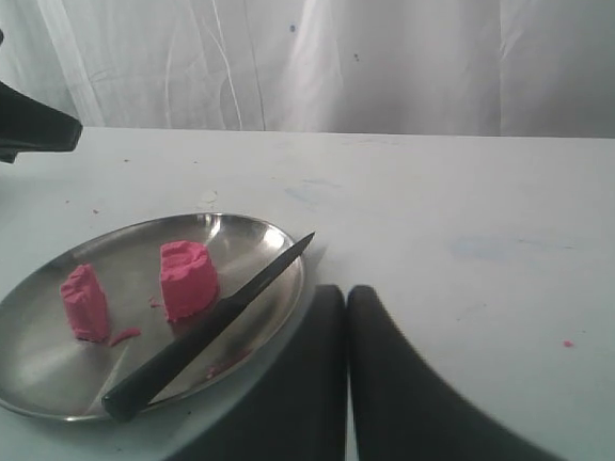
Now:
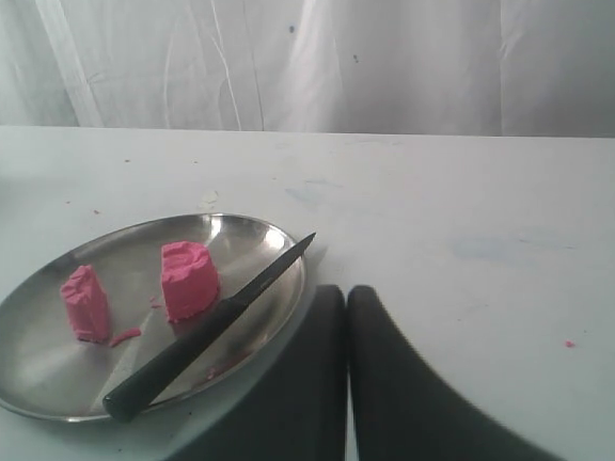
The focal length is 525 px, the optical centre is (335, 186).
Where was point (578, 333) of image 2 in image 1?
[575, 334]
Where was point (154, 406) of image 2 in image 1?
[152, 405]
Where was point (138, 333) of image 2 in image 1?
[137, 332]
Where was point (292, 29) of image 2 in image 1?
[292, 28]
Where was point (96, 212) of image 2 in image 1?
[95, 212]
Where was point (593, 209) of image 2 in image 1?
[592, 210]
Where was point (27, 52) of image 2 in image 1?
[28, 51]
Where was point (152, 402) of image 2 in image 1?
[150, 402]
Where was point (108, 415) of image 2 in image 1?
[107, 414]
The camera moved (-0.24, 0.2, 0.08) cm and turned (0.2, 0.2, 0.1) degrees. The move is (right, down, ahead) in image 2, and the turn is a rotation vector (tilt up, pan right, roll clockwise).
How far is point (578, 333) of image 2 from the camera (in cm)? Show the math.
Match in image 1: (575, 334)
Lens distortion: small
With the camera's turn undone = (575, 334) rotated by (-0.2, -0.2, -0.1) degrees = (573, 335)
Disparity in x = 573 − 578 = -5 px, too small to triangulate
Depth ≈ 38.2 cm
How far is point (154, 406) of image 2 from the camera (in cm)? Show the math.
Match in image 1: (152, 405)
Lens distortion: small
With the camera's turn undone = (152, 405) rotated by (-0.2, -0.2, -0.1) degrees = (150, 408)
Disparity in x = 150 − 154 = -4 px, too small to triangulate
Depth ≈ 33.3 cm
